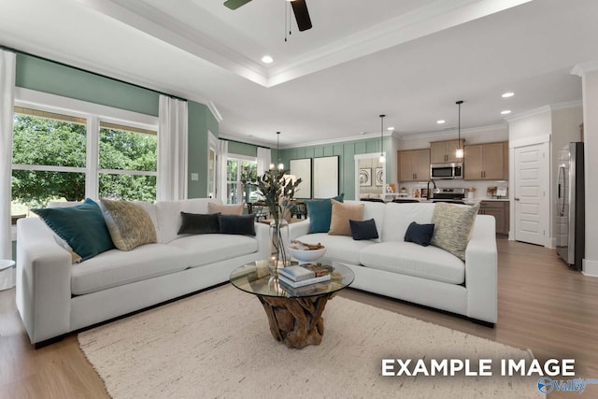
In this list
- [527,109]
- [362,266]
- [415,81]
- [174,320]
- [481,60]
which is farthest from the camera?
[527,109]

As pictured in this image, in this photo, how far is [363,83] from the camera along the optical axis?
12.9ft

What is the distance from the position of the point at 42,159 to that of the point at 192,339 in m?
3.13

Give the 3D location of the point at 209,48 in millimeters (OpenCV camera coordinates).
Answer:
(-1086, -1842, 3156)

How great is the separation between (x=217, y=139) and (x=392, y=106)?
12.3ft

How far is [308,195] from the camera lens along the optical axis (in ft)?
29.5

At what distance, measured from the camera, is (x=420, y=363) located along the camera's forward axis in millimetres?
1620

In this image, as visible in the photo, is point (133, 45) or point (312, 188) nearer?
point (133, 45)

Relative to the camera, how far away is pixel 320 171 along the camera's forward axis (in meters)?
8.59

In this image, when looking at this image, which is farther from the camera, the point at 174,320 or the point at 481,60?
the point at 481,60

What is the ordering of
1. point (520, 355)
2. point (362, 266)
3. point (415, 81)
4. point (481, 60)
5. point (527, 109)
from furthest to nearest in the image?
point (527, 109)
point (415, 81)
point (481, 60)
point (362, 266)
point (520, 355)

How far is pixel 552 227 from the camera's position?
488 cm

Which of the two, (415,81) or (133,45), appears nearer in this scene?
(133,45)

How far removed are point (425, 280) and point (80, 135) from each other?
4.51 metres

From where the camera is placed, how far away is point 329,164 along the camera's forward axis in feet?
27.5

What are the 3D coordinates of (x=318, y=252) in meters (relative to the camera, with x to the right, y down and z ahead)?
(0.15, 0.42, 2.03)

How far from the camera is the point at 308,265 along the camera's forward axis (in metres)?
1.95

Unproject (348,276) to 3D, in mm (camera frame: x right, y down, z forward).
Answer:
(359, 550, 1860)

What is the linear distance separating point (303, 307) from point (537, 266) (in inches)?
155

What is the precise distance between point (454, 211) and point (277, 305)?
2.02 meters

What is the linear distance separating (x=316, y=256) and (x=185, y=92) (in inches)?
149

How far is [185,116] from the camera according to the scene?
4406 mm

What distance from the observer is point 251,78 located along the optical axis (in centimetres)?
376
